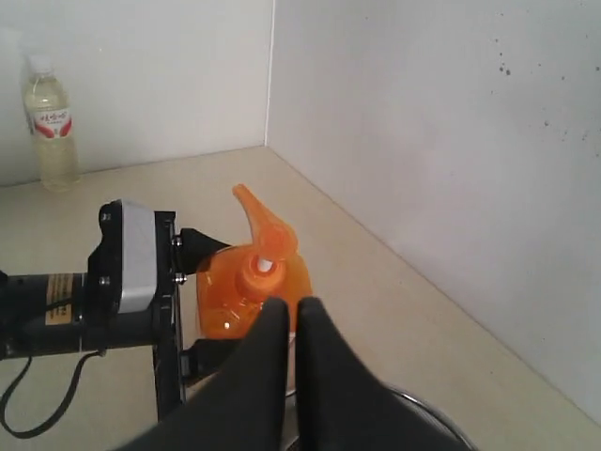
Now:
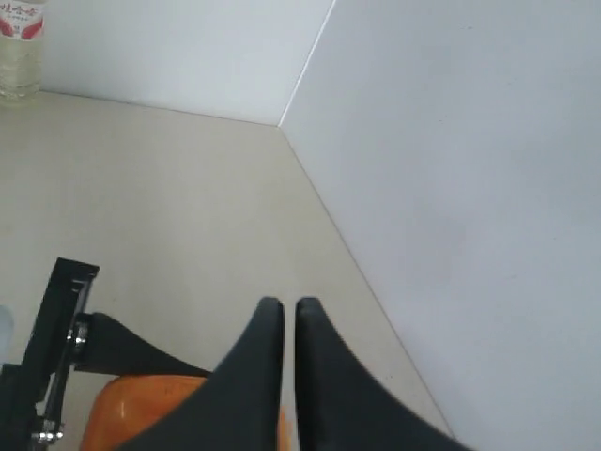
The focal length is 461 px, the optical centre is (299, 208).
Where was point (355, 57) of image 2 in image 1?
[303, 69]
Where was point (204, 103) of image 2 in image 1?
[202, 145]
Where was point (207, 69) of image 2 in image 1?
[196, 118]
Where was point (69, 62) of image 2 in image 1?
[96, 145]
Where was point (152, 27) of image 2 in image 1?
[147, 99]
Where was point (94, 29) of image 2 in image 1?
[107, 115]
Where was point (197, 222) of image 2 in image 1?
[226, 226]
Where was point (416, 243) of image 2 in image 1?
[390, 183]
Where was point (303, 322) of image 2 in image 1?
on the gripper
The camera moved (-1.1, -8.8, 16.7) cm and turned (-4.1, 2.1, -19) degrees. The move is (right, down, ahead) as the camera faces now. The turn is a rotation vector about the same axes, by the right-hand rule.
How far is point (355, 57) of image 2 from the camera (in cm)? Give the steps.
Same point in image 1: (303, 69)
Lens distortion: small
With the camera's turn undone = (303, 69) rotated by (4.1, -2.1, 19) degrees = (338, 39)
Disparity in y = 39 − 57 = -18 px
Pixels from centre = 39 − 208 = -169 px
Depth = (focal length × move down − pixels from centre × move ahead) ÷ disparity = (461 × (-8.8) − (-169) × 16.7) ÷ (-18) = (-4056.8 − (-2822.3)) ÷ (-18) = -1234.5 ÷ (-18) = 68.6 cm
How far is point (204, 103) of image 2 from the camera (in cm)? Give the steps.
Same point in image 1: (202, 145)
Lens distortion: small
With the camera's turn undone = (202, 145) rotated by (4.1, -2.1, 19) degrees = (215, 79)
Disparity in y = 79 − 103 = -24 px
Pixels from centre = 79 − 208 = -129 px
Depth = (focal length × move down − pixels from centre × move ahead) ÷ disparity = (461 × (-8.8) − (-129) × 16.7) ÷ (-24) = (-4056.8 − (-2154.3)) ÷ (-24) = -1902.5 ÷ (-24) = 79.3 cm
